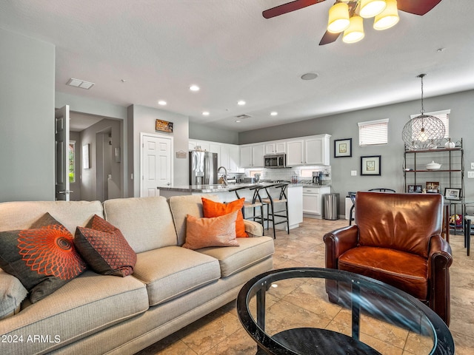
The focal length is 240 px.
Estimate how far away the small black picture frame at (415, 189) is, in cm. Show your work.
Opposite edges: (407, 188), (422, 188)
Physical span ≈ 30.2 cm
Span in the image = 422 − 407 = 15 px
Depth = focal length × physical span / span in the image = 240 × 30.2 / 15 = 483.2 cm
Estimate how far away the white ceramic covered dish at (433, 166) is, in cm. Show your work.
Opposite edges: (426, 165), (441, 165)
Physical span ≈ 28.9 cm
Span in the image = 441 − 426 = 15 px
Depth = focal length × physical span / span in the image = 240 × 28.9 / 15 = 462.4 cm
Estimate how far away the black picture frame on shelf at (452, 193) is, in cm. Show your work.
Opposite edges: (444, 194), (460, 194)
Physical span ≈ 30.8 cm
Span in the image = 460 − 444 = 16 px
Depth = focal length × physical span / span in the image = 240 × 30.8 / 16 = 462.0 cm
